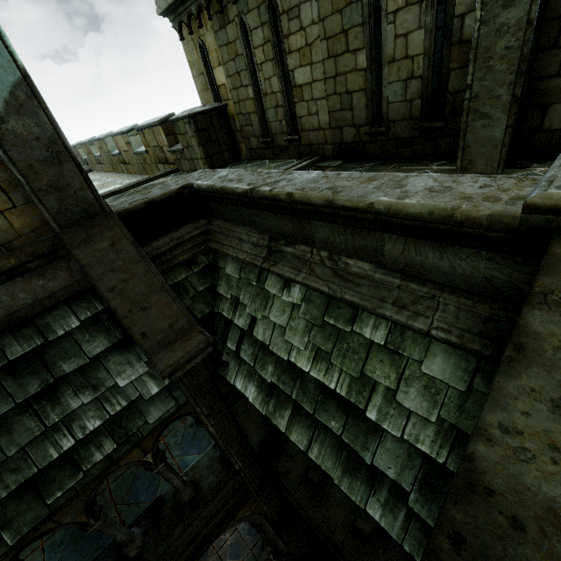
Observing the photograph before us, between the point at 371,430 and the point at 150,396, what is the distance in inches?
114

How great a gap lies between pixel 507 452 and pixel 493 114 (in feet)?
13.1

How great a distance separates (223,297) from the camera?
4391mm

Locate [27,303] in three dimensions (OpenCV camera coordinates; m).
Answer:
(-3.29, 0.30, 3.65)

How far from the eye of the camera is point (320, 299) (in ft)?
10.2

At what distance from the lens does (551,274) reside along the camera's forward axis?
1454 mm

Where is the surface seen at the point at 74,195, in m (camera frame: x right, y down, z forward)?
(-2.56, -1.06, 3.49)

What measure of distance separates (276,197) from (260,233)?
831 mm

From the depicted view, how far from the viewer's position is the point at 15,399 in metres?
3.29

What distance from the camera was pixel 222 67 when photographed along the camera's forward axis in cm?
734

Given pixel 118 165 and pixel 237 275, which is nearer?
pixel 237 275

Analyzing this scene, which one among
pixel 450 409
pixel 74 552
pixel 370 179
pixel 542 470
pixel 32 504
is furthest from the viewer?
pixel 74 552

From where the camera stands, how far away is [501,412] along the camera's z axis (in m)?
1.51

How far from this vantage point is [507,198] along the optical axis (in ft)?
6.09

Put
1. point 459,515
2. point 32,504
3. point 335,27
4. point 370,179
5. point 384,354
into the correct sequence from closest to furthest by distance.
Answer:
1. point 459,515
2. point 384,354
3. point 370,179
4. point 32,504
5. point 335,27

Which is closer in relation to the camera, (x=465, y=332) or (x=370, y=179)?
(x=465, y=332)

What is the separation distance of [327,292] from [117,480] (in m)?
7.16

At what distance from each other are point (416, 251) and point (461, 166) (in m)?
2.67

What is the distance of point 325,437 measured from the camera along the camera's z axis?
2.86 m

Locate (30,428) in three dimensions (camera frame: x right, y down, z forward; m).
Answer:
(-2.91, 1.72, 3.26)

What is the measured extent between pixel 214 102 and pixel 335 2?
15.0 ft

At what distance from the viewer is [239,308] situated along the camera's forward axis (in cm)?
405

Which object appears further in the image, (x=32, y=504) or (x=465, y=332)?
(x=32, y=504)
